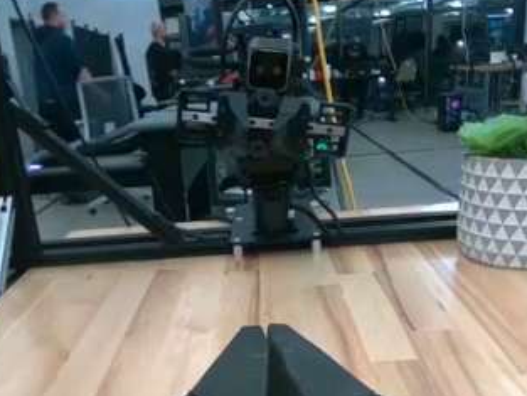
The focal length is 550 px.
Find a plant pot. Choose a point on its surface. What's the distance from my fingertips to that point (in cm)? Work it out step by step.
Where the fingertips would meet: pixel (267, 348), depth ≈ 10.9 cm
Plant pot: pixel (524, 194), depth ≈ 59.1 cm
Ahead = object depth - fingertip depth = 59.1 - 10.9 = 48.2 cm
Right of the fingertips ≈ 32.8 cm
Down from the fingertips ≈ -8.5 cm
Total distance = √(ahead² + right² + down²) = √(48.2² + 32.8² + (-8.5)²) = 58.9 cm
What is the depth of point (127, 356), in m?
0.52
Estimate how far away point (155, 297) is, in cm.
64.9
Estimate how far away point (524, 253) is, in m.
0.61
